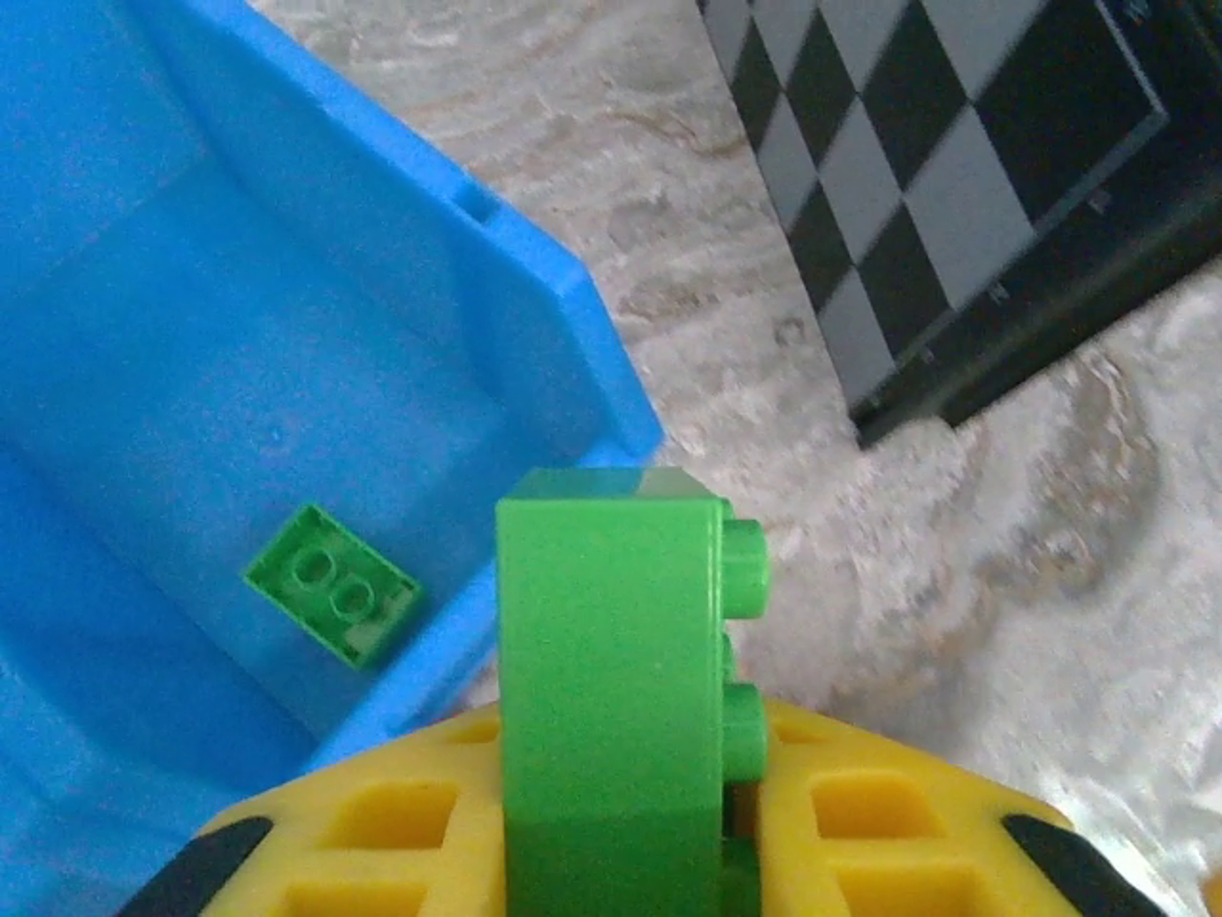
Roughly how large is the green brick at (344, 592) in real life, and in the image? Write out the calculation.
Real size: about 4.9 cm
Edges: (277, 538), (396, 635)
Size in pixels = sqrt((396 - 277)^2 + (635 - 538)^2) = 154 px
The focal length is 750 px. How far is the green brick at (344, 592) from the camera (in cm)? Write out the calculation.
Depth = focal length * real size / size in pixels = 750 * 4.9 / 154 = 23.9 cm
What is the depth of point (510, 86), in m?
0.328
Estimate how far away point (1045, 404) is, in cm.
30.3
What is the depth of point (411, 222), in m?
0.202
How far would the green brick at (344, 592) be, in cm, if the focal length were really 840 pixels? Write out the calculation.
Depth = focal length * real size / size in pixels = 840 * 4.9 / 154 = 26.7 cm
